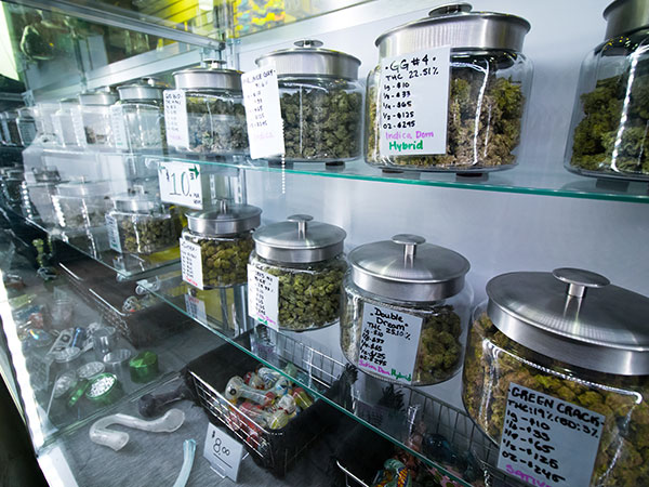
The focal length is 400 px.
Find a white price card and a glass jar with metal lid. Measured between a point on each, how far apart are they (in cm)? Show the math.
White price card: at (414, 103), depth ≈ 42.6 cm
Glass jar with metal lid: at (406, 310), depth ≈ 48.2 cm
Offset across the image ≈ 23.1 cm
Depth offset = 48.2 − 42.6 = 5.6 cm
Total distance = √(offset across the image² + depth offset²) = √(23.1² + 5.6²) = 23.8 cm
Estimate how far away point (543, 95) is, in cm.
50.7
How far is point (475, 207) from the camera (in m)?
0.589
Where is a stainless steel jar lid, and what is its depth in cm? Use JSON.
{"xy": [408, 270], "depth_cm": 48.9}
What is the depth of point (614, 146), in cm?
36.0
